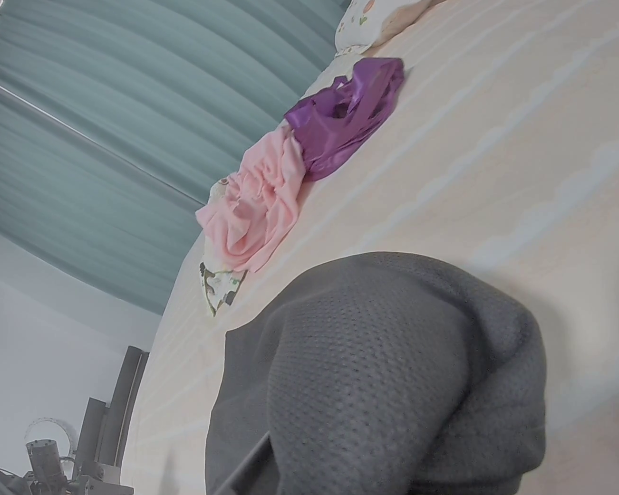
Which is the more faraway one, pixel (x=153, y=330) or pixel (x=489, y=278)?
=> pixel (x=153, y=330)
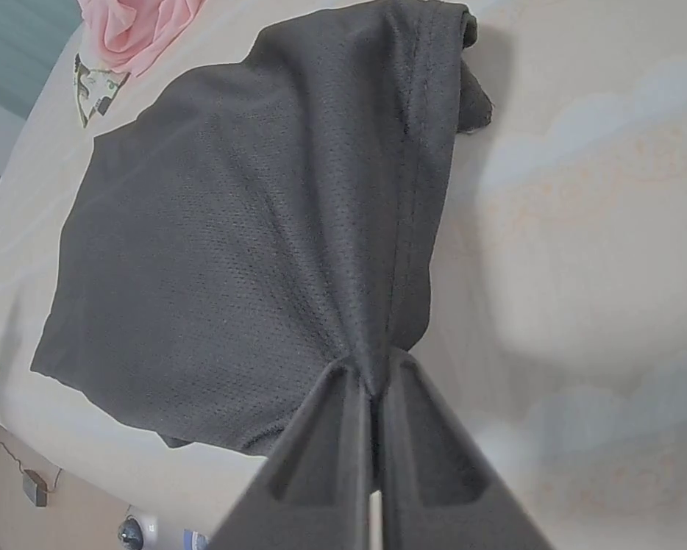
Which is the more faraway one, pixel (x=528, y=154) or pixel (x=103, y=143)?
=> pixel (x=103, y=143)
